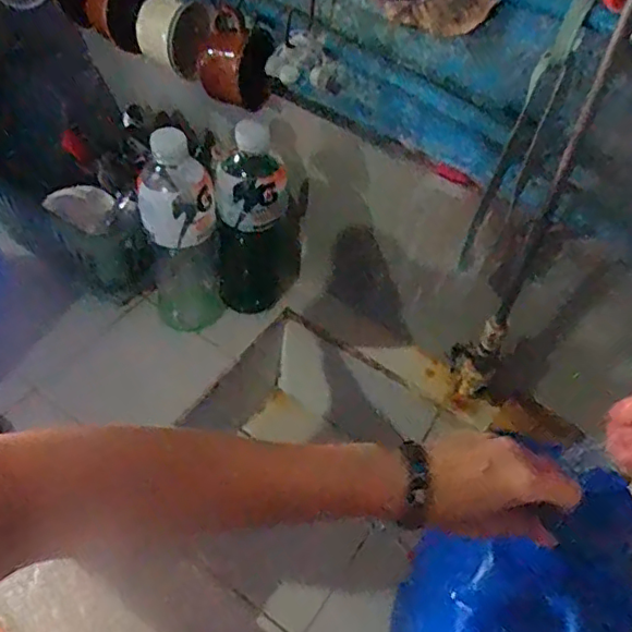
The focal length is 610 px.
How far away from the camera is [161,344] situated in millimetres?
855

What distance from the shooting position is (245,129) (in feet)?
2.29

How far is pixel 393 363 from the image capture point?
0.89 m

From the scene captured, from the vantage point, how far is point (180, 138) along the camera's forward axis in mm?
670

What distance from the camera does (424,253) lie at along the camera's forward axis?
782 mm

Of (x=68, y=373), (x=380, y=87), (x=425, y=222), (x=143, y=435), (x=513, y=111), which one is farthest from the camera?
(x=68, y=373)

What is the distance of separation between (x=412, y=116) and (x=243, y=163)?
0.652ft

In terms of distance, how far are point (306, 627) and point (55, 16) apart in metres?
0.88

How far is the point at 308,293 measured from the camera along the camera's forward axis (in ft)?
3.04

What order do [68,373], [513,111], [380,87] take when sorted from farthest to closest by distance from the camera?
1. [68,373]
2. [380,87]
3. [513,111]

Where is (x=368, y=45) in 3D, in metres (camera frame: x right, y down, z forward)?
(0.056, -0.285, 0.643)

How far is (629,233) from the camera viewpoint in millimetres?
611

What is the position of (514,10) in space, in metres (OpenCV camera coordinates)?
(0.174, -0.267, 0.534)

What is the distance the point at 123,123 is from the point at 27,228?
0.20 metres

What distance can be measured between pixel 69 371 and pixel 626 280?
0.70 m

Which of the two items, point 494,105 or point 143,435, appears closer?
point 143,435

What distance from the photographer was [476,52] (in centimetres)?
58.0

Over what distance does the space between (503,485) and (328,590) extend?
568mm

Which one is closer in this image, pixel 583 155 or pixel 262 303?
pixel 583 155

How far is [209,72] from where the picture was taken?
0.67m

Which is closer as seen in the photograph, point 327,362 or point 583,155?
point 583,155

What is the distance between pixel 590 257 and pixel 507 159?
0.15 meters

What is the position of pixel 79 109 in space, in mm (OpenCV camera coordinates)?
(-312, -272, 804)
